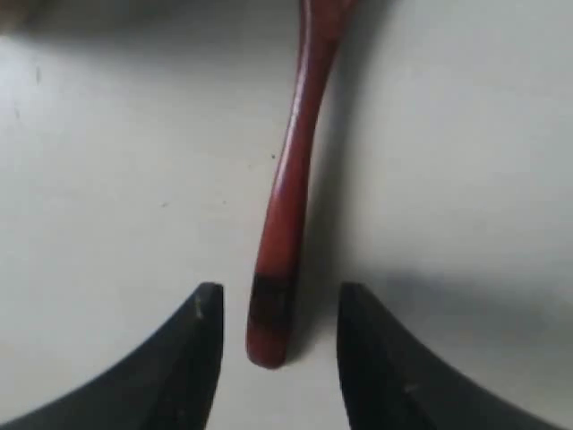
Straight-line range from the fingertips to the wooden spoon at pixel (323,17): 7.8 cm.
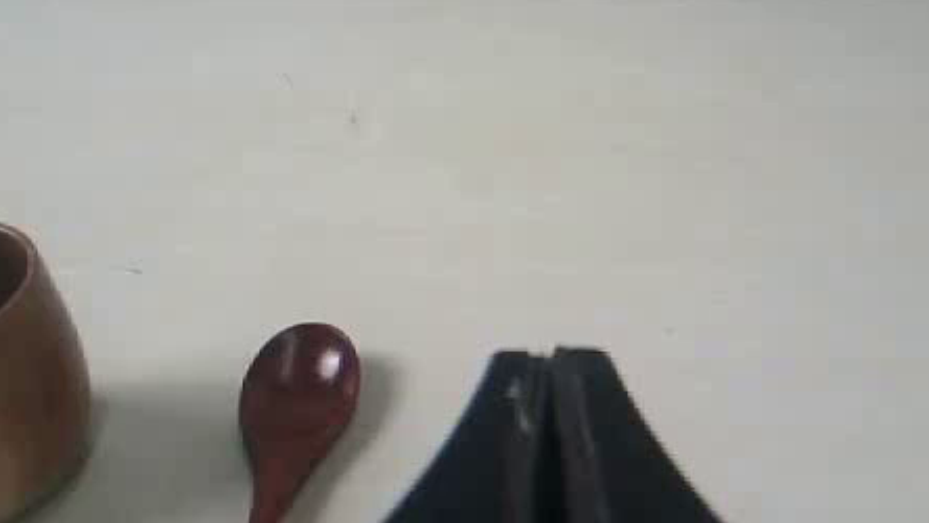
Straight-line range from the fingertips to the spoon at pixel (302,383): 25.7 cm.
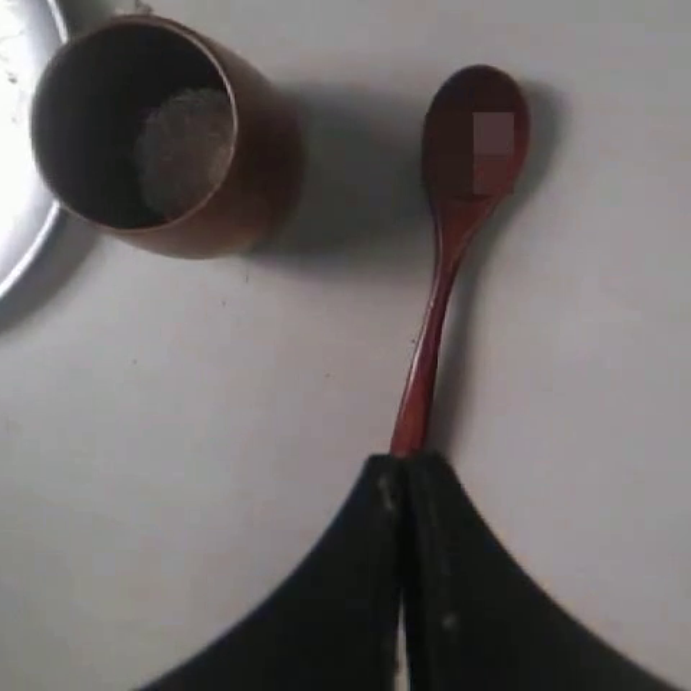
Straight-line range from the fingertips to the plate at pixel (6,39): 28.7 cm.
